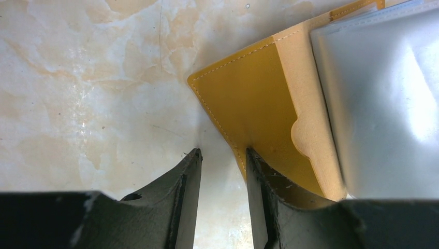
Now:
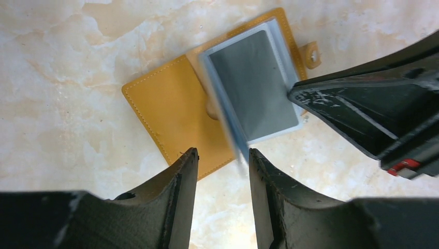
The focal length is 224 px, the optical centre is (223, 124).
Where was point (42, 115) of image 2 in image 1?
[25, 116]
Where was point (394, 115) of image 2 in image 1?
out of view
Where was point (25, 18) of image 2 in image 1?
out of view
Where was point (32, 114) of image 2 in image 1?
[11, 114]
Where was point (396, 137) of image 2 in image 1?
out of view
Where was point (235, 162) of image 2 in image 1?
hidden
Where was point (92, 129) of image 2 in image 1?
[92, 139]
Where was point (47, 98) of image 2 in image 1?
[33, 93]
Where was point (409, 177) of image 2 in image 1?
out of view
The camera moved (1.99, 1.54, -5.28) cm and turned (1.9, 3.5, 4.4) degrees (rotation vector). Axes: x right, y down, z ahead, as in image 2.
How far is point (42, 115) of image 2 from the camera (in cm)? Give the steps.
In image 1: (25, 116)
Lens distortion: small
Without the rotation = (25, 116) rotated by (-1.9, -3.5, -4.4) degrees = (-1, 140)
Shift in x = -1 - 42 = -43 px
Pixels from centre = -1 - 223 = -224 px
Depth = (focal length × move right - pixels from centre × move ahead) / shift = (224 × 1.99 - (-224) × (-5.28)) / (-43) = (445.76 - 1182.72) / (-43) = -736.96 / (-43) = 17.1 cm
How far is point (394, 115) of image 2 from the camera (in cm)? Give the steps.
In image 1: out of view, so can't triangulate
Estimated depth ≈ 14.9 cm
